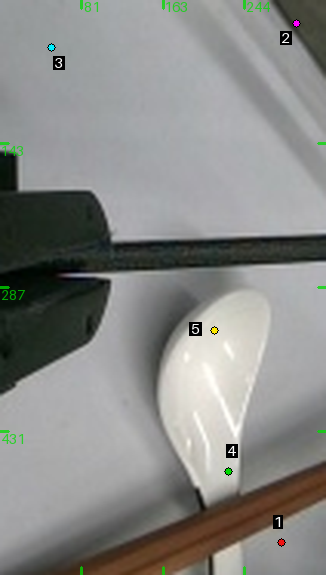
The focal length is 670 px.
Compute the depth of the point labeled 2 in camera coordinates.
Roughly 20.9 centimeters.
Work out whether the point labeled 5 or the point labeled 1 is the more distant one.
The point labeled 1, I'd say.
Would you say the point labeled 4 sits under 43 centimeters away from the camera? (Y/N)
Y
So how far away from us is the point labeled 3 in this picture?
It's roughly 16.0 centimeters from the lens.
